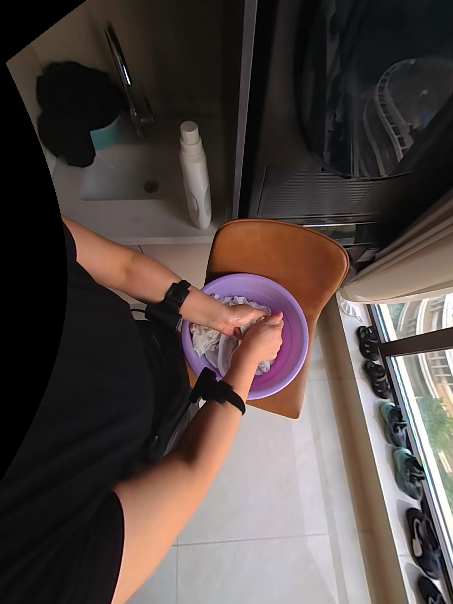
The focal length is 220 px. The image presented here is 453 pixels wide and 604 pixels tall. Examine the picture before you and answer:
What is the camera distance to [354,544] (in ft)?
3.61

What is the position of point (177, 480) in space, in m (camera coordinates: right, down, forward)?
(-0.061, 0.221, 0.274)

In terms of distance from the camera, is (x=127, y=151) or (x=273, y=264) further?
(x=127, y=151)

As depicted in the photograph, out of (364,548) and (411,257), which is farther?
(364,548)

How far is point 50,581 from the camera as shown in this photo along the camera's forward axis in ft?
0.47

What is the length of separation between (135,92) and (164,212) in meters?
0.41

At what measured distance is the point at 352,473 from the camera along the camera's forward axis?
1.20m

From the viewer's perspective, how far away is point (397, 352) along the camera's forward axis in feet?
3.73

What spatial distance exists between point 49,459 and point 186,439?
0.21 metres

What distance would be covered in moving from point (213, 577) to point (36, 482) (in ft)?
4.96

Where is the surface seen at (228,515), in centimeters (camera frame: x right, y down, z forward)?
(0.9, 108.2, 111.8)

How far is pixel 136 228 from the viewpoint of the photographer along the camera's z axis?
30.70 inches

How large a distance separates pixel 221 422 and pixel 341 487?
1311 millimetres

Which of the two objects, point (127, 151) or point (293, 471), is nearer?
point (127, 151)

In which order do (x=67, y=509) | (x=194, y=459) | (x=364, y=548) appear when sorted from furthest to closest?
(x=364, y=548) > (x=194, y=459) > (x=67, y=509)

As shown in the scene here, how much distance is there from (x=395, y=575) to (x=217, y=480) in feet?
3.15

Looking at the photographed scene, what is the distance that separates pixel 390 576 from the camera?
107.1 centimetres

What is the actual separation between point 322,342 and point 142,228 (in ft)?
4.09

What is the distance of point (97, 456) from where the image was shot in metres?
0.21

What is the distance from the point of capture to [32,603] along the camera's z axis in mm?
134

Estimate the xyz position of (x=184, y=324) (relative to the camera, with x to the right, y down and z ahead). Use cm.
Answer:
(-10.6, 5.7, 55.5)

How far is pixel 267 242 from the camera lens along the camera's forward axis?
0.51 meters

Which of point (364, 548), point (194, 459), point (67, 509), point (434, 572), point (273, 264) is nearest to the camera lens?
point (67, 509)
